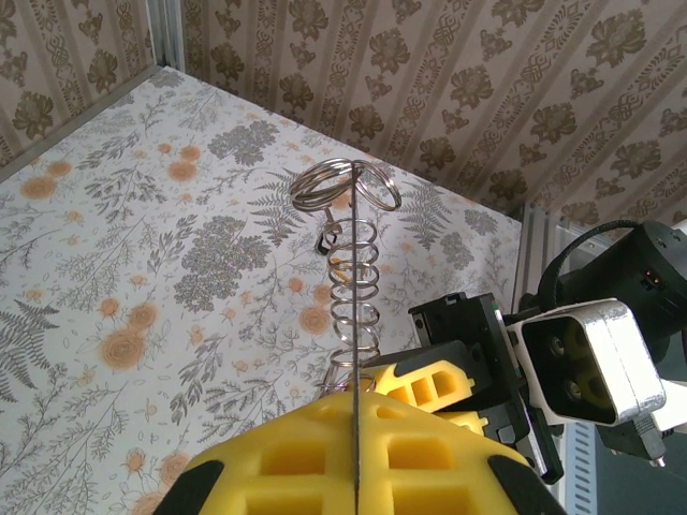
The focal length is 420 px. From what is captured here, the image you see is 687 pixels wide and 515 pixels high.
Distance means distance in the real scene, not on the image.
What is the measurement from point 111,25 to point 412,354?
0.740m

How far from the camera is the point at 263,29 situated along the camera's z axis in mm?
706

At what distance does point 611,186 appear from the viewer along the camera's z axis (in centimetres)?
69.2

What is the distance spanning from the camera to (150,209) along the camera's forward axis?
57.2cm

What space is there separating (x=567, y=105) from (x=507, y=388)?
57.7 centimetres

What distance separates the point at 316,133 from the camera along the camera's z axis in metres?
0.747

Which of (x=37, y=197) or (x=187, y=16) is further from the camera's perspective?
(x=187, y=16)

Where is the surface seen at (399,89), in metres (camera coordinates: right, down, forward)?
(0.088, -0.282, 0.697)

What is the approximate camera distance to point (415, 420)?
76 mm

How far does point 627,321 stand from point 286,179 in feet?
1.866

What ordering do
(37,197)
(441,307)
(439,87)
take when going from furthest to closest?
(439,87)
(37,197)
(441,307)

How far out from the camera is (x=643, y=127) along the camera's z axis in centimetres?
61.0

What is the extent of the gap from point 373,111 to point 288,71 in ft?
0.554

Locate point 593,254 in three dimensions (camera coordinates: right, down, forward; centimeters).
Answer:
(42.8, -0.6, 72.2)

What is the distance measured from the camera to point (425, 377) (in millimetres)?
189

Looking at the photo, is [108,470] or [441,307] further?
[108,470]

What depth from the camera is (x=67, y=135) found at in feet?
2.020
